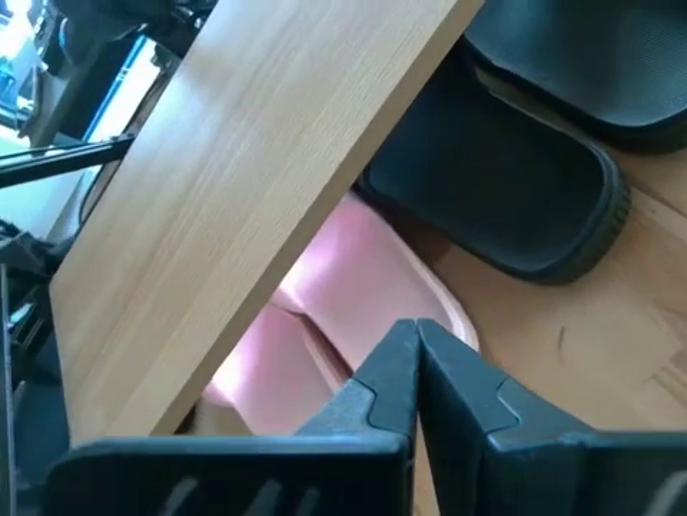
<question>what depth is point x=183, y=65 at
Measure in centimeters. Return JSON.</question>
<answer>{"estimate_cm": 32.2}</answer>
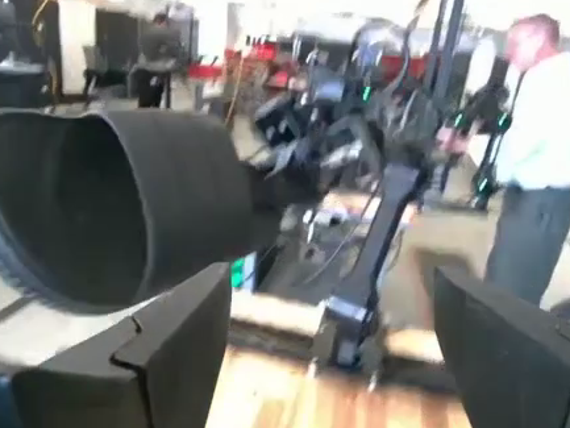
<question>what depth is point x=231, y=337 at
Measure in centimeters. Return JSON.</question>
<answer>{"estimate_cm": 85.5}</answer>
